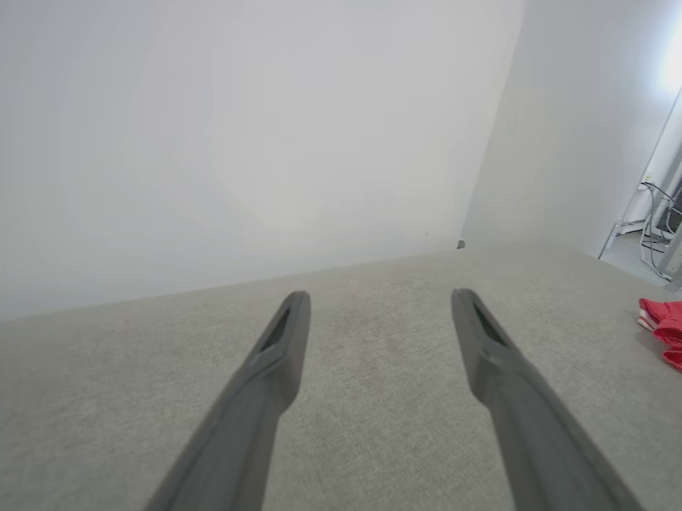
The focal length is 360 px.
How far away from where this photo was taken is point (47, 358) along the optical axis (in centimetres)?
25.8

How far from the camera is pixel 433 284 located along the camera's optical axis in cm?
37.0

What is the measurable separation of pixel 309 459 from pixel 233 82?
376mm

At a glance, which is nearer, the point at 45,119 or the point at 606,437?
the point at 606,437

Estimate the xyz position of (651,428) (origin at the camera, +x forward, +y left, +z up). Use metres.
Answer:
(0.218, -0.212, -0.120)

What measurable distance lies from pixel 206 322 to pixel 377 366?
0.462 feet

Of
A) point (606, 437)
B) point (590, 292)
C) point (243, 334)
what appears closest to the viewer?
point (606, 437)

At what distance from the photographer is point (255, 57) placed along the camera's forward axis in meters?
0.39

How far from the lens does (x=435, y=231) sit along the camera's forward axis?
0.65 metres

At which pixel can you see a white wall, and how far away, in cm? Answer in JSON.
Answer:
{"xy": [210, 140], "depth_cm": 42.1}

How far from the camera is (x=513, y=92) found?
0.57 m

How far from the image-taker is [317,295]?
0.34 m

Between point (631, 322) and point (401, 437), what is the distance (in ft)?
0.96

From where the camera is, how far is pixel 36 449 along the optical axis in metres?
0.20

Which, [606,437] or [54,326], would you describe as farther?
[54,326]

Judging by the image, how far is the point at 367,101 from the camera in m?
0.47

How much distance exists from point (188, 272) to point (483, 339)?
18.27 inches

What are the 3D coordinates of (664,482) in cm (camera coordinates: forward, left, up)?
(18.6, -19.1, -13.6)
